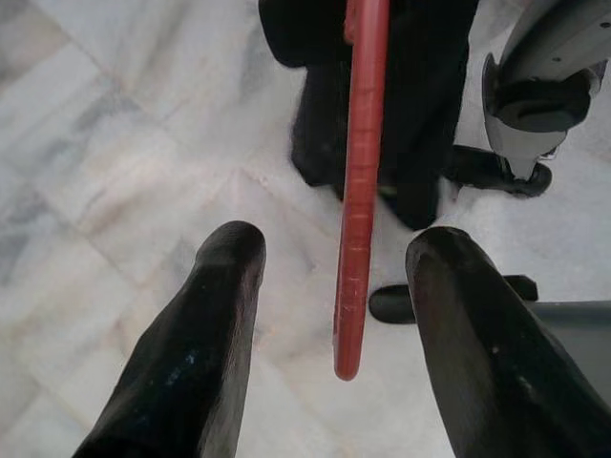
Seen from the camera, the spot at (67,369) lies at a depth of 728 mm.
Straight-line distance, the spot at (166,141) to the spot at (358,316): 745 mm.
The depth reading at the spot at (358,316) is 106 mm.
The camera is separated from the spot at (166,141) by 760 mm.
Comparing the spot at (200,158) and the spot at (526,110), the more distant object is the spot at (200,158).
